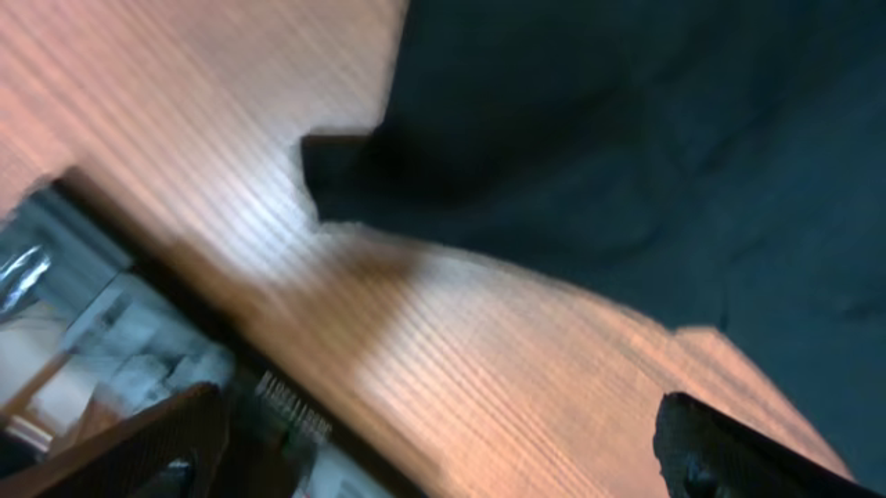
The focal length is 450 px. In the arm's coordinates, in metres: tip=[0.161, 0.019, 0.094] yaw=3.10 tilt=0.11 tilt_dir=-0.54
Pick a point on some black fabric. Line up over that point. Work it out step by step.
Black fabric: pixel (629, 144)
Going straight down, the gripper lands at: (465, 235)
Offset right in the image ≈ 0.060 m
Offset up in the image ≈ 0.039 m
Image right, in the arm's axes = (cos(yaw), sin(yaw)) = (cos(3.10), sin(3.10)) = (-0.999, 0.042)
Image up, in the arm's axes = (-sin(yaw), cos(yaw)) = (-0.042, -0.999)
Move = offset right × image right + offset up × image up = 0.060 × (-0.999, 0.042) + 0.039 × (-0.042, -0.999) = (-0.062, -0.036) m
Goal = tip + move = (0.161, 0.019) + (-0.062, -0.036) = (0.099, -0.017) m
Length of the move = √((-0.062)² + (-0.036)²) = 0.072 m
Lined up to begin with (within 0.02 m)? 0.072 ≥ 0.02, so no
